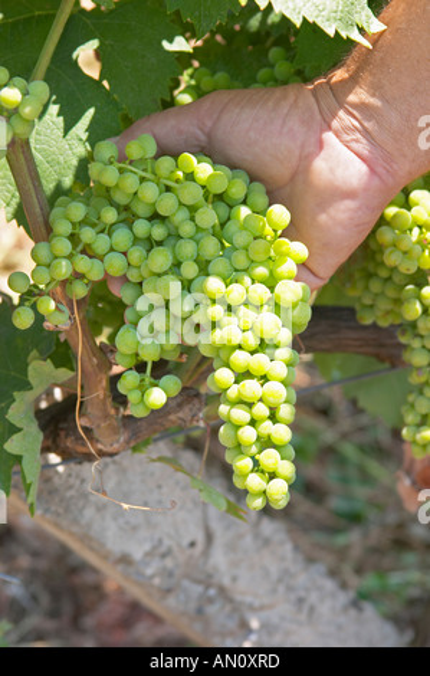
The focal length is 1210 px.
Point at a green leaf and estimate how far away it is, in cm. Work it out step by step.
Position in the image: (30, 425)
Opposite edges: (30, 509), (40, 360)
Apparent span = √((40 − 30)² + (509 − 360)²) = 149 px
Actual span ≈ 8.0 cm
Distance = focal length × actual span ÷ apparent span = 1210 × 8.0 ÷ 149 = 65.0 cm
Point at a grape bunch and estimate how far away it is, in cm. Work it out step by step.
Position in the image: (187, 292)
Opposite edges: (92, 154), (294, 476)
Apparent span = √((294 − 92)² + (476 − 154)²) = 380 px
Actual span ≈ 18.6 cm
Distance = focal length × actual span ÷ apparent span = 1210 × 18.6 ÷ 380 = 59.2 cm
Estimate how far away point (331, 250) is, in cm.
65.9
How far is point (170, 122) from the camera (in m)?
0.65
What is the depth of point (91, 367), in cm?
65.0
